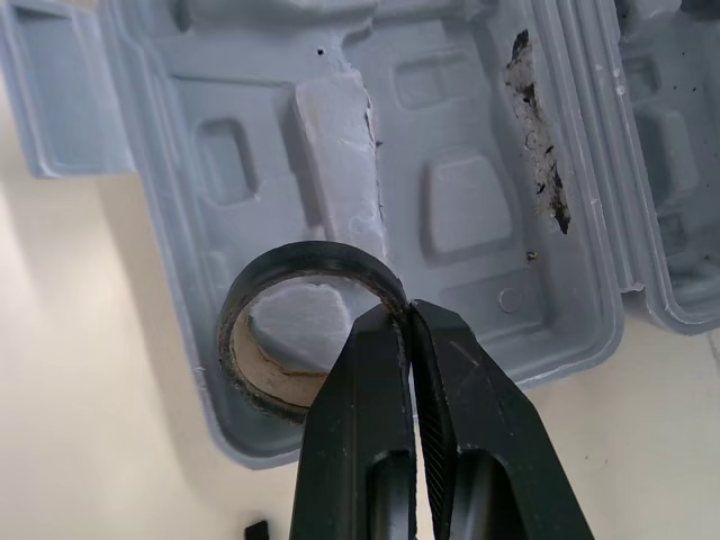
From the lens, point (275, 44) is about 0.116 m away.
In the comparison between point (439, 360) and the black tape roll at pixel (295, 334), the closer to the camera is point (439, 360).
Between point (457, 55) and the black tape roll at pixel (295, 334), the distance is 0.091 m.
